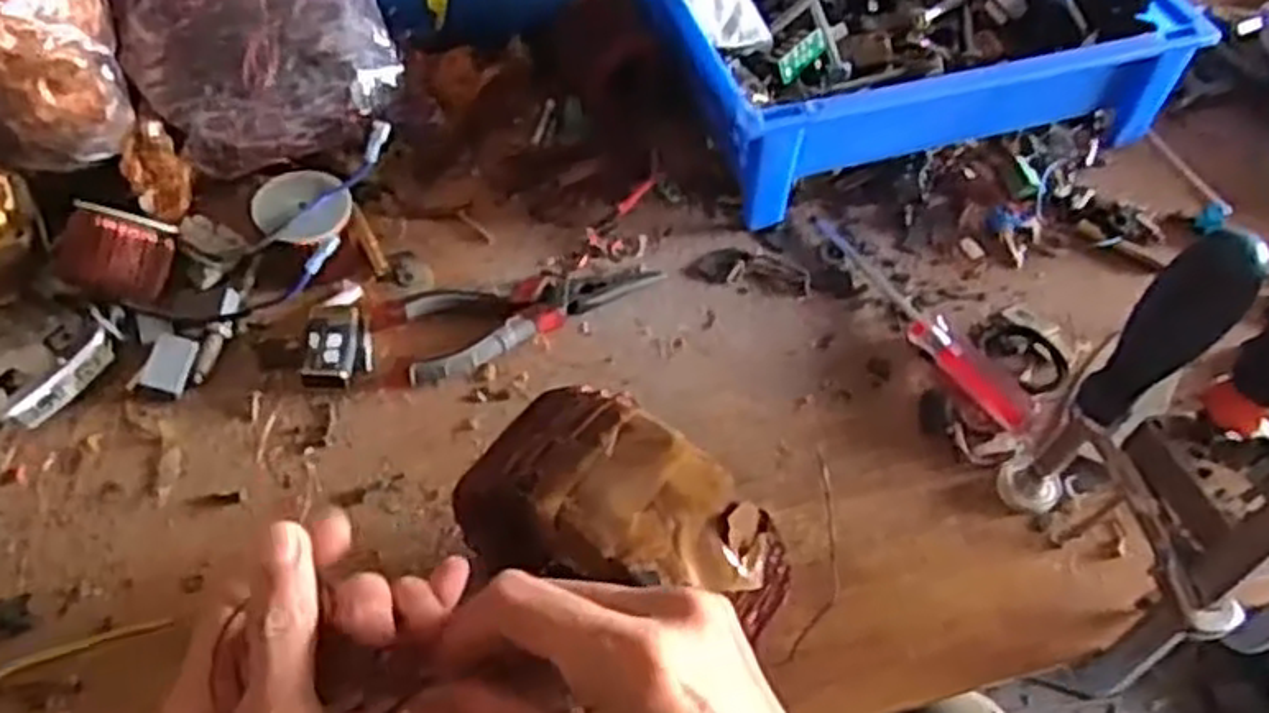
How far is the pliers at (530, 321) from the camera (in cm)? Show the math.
Edge pixels: (378, 329), (662, 272)
Physical span across the view ≈ 16.0 cm
Span in pixels = √((662 - 378)² + (329 - 272)²) = 290 px
Focal length ≈ 1030 px
Distance = focal length · physical span / span in pixels = 1030 · 16.0 / 290 = 56.8 cm
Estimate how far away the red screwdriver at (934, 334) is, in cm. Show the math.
Edge pixels: (812, 224), (1033, 422)
Physical span across the view ≈ 16.7 cm
Span in pixels = √((1033 - 812)² + (422 - 224)²) = 297 px
Distance = focal length · physical span / span in pixels = 1030 · 16.7 / 297 = 57.9 cm
